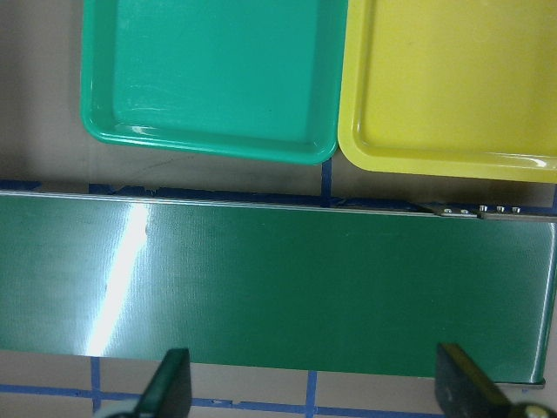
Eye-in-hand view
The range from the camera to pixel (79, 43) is 401mm.
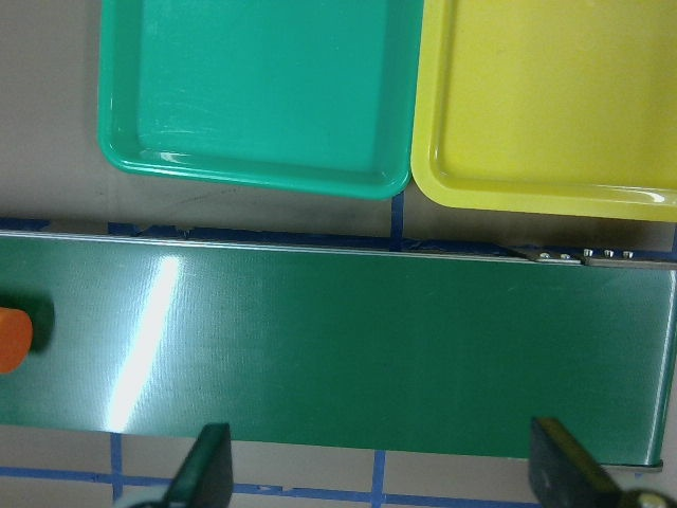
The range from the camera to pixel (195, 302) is 355mm.
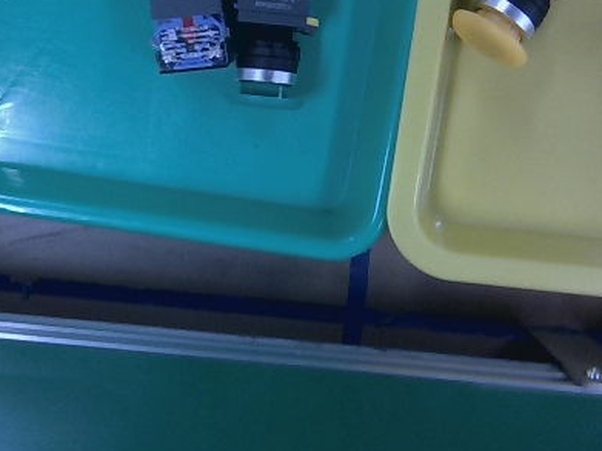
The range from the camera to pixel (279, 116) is 363mm.
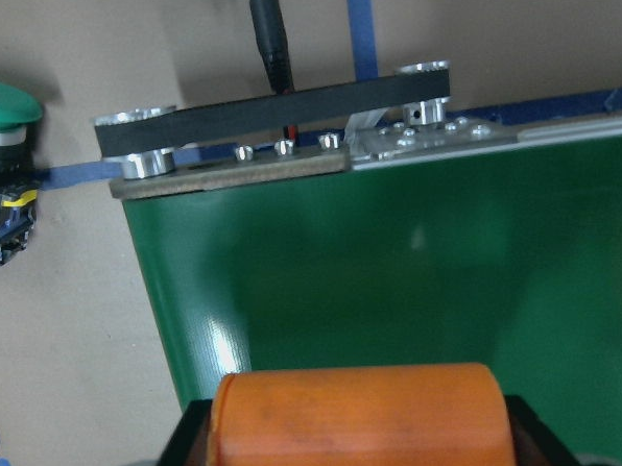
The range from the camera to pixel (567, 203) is 159mm.
